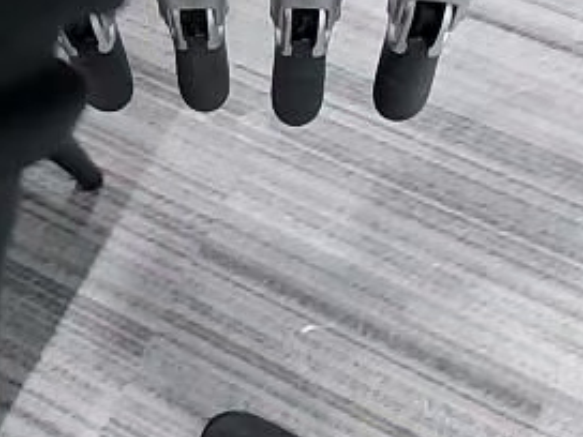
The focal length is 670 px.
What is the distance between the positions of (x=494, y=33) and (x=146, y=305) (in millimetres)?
413

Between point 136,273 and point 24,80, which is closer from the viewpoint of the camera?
point 24,80

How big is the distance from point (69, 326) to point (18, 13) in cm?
57.4

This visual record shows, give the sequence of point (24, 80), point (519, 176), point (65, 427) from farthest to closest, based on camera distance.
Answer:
point (519, 176) → point (65, 427) → point (24, 80)

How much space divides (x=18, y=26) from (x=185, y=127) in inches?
23.43

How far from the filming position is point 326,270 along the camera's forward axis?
0.604m

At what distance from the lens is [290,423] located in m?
0.567

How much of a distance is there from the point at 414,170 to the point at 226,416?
0.910 ft

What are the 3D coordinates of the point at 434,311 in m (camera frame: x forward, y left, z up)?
(0.591, -0.123, -0.081)

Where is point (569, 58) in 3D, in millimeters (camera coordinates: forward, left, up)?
(657, -255, 146)

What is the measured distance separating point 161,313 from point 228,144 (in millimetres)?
171

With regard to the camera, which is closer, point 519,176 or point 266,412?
point 266,412

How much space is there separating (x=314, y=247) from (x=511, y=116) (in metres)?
0.217

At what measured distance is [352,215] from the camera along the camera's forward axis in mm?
618

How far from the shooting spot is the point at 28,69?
0.217 ft

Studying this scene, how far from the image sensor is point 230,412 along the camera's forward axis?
569 mm

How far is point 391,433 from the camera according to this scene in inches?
22.13

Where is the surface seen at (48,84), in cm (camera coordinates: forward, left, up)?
(6.9, 2.5, 1.4)

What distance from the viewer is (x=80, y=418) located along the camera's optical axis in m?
0.572

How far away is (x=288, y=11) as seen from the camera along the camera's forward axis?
16.0 centimetres

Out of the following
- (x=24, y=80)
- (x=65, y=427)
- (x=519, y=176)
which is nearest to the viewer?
(x=24, y=80)

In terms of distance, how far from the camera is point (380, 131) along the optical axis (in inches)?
25.23

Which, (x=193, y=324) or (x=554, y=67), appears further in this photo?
(x=554, y=67)
